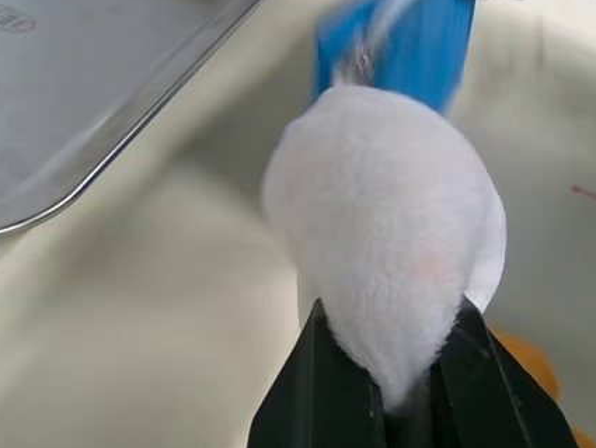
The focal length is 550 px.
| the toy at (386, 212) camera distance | 0.069 meters |
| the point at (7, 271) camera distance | 0.180 meters |
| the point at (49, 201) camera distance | 0.201 meters |
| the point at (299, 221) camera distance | 0.077 meters |
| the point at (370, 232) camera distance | 0.069 meters |
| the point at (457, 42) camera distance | 0.270 meters |
